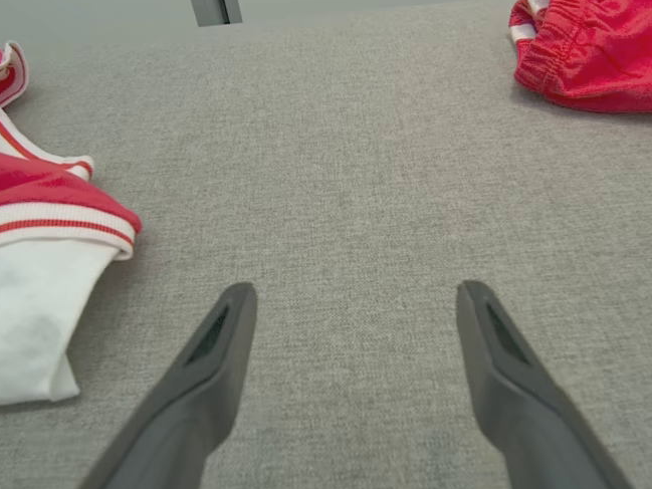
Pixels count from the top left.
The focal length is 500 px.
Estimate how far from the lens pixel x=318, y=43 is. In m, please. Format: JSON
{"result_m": 0.31}
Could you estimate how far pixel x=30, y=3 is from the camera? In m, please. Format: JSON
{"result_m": 0.66}
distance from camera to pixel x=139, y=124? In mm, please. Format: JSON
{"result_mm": 252}
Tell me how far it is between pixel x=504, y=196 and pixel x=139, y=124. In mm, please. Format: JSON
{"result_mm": 181}
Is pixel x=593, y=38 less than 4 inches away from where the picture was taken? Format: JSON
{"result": false}
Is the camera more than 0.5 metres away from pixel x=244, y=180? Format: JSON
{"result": false}
